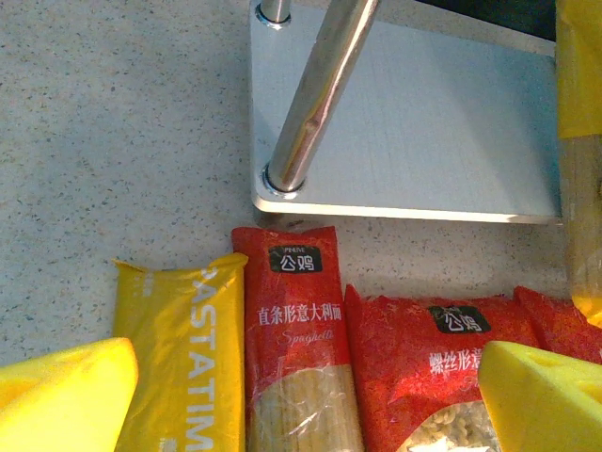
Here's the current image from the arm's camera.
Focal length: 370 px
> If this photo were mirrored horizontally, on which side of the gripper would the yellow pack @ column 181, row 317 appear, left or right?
Right
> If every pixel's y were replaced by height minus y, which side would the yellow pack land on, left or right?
Left
